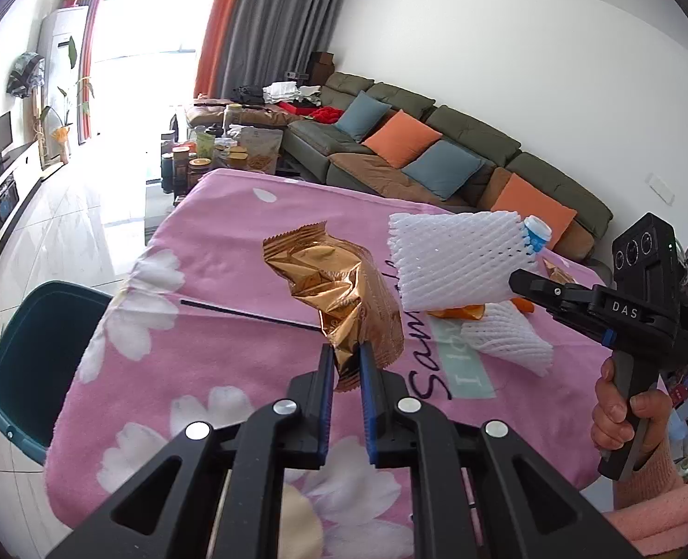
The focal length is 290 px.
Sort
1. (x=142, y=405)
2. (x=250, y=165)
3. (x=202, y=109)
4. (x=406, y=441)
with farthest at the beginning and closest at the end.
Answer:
(x=202, y=109)
(x=250, y=165)
(x=142, y=405)
(x=406, y=441)

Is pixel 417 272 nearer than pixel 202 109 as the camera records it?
Yes

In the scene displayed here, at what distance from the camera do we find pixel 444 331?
10.21 inches

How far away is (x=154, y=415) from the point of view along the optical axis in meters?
0.131

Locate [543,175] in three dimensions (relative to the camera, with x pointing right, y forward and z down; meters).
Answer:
(1.146, 1.265, -0.595)

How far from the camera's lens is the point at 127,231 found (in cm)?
126.6

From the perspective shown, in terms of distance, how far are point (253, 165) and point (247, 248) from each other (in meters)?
0.908

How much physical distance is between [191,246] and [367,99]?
225.5cm

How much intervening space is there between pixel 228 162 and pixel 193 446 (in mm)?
1012

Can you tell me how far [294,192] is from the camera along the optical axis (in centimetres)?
38.3

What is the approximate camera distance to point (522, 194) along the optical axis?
1242 millimetres

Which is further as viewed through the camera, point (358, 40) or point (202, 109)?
point (358, 40)

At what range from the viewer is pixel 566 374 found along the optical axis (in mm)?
255

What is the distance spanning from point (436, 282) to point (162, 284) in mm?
223

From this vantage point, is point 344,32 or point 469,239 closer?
point 469,239

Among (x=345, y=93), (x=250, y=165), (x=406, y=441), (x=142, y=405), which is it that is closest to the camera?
(x=406, y=441)

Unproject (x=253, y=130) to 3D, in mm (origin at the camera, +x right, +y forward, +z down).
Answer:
(-349, 958, -574)

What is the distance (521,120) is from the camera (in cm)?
137.9

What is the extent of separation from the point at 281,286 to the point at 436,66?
246.6 cm

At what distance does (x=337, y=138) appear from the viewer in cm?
190.2

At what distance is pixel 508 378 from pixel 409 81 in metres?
2.620

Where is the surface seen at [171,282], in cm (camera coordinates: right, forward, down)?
(-14.5, 20.9, 0.3)

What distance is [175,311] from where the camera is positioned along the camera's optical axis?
190 mm
